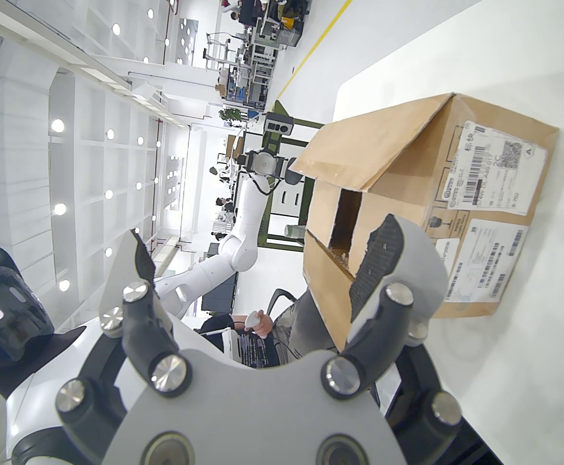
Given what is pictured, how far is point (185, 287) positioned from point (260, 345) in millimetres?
509

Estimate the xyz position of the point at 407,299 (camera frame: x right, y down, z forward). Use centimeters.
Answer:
(3.7, 2.0, 7.2)

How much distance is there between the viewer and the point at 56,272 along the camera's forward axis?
4.134 metres

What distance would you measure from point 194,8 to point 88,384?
8480 millimetres

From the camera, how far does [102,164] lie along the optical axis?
4.795 m

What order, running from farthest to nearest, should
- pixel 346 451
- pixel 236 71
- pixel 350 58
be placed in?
1. pixel 236 71
2. pixel 350 58
3. pixel 346 451

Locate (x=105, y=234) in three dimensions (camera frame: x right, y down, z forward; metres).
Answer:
(-4.315, 0.074, 5.137)

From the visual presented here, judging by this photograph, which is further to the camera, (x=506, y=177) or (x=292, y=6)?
(x=292, y=6)

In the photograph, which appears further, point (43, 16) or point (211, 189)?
point (211, 189)

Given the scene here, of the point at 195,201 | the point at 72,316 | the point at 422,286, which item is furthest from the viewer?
the point at 195,201

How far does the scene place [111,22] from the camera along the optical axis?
12.710 ft

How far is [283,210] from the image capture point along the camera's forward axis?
2211 millimetres

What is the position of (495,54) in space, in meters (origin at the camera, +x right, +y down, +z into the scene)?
(0.305, -0.250, 0.293)

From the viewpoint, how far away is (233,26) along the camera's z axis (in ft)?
17.533

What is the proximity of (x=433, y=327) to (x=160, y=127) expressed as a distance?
838.0 cm

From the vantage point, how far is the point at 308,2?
3570 mm

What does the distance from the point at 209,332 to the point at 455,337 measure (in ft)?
3.052

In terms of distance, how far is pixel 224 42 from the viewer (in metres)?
5.515

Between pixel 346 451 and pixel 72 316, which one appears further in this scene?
pixel 72 316

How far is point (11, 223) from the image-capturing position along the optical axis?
3149 millimetres

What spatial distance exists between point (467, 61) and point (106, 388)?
0.541 metres

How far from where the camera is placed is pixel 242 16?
13.064 ft

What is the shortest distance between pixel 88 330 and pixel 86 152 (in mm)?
5828
